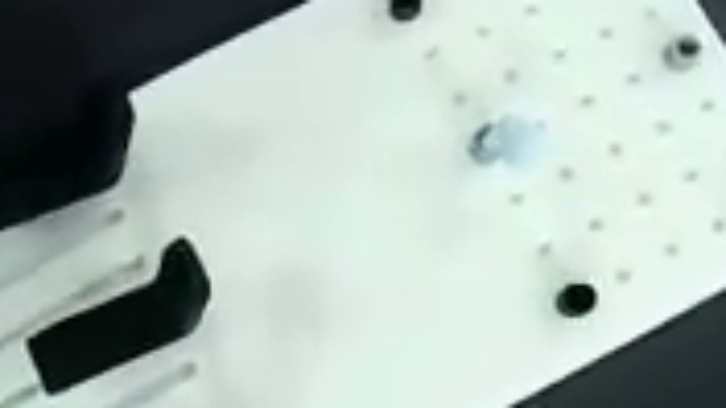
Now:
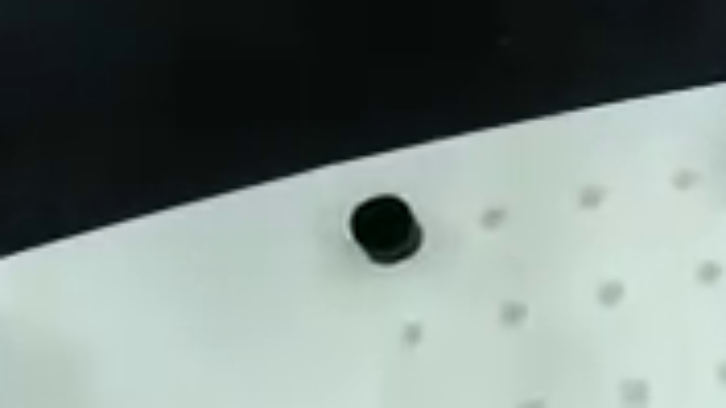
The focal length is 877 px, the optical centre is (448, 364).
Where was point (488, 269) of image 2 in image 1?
[462, 12]
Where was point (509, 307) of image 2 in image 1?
[480, 28]
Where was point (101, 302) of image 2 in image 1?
[234, 87]
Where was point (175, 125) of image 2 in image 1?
out of view
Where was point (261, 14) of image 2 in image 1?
out of view
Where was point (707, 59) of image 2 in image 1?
out of view
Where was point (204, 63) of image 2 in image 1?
out of view
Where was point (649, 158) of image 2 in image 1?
out of view
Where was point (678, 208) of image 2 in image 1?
out of view
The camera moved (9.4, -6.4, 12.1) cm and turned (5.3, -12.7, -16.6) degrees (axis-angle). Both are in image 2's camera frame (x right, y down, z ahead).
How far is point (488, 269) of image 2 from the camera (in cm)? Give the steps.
In image 1: (462, 12)
Lens distortion: too large to triangulate
Estimated depth ≈ 17.0 cm
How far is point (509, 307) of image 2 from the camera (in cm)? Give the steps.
In image 1: (480, 28)
Lens distortion: too large to triangulate
Estimated depth ≈ 16.8 cm
